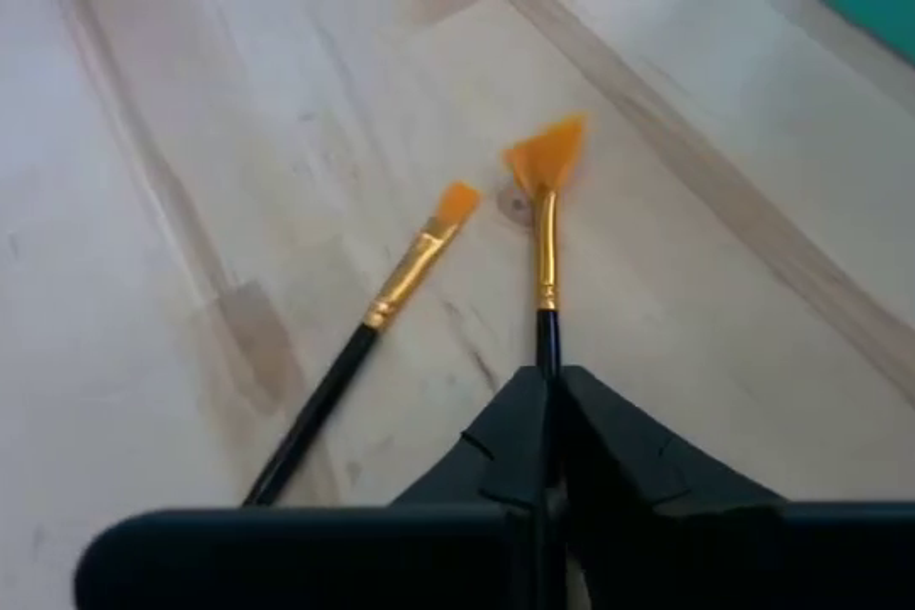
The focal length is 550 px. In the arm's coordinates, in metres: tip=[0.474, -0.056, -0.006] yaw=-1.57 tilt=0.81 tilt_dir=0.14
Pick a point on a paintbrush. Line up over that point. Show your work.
Paintbrush: pixel (443, 226)
Going straight down, the gripper lands at: (564, 398)
Gap right in the picture ≈ -0.026 m
Gap up in the picture ≈ 0.041 m
Picture right, in the arm's axes = (cos(yaw), sin(yaw)) = (cos(-1.57), sin(-1.57)) = (0.001, -1.000)
Picture up, in the arm's axes = (-sin(yaw), cos(yaw)) = (1.000, 0.001)
Move = gap right × picture right + gap up × picture up = -0.026 × (0.001, -1.000) + 0.041 × (1.000, 0.001) = (0.041, 0.026) m
Target = tip + move = (0.474, -0.056) + (0.041, 0.026) = (0.515, -0.030) m
Length of the move = √(0.041² + 0.026²) = 0.049 m
Lined up already (within 0.02 m)? 0.049 ≥ 0.02, so no
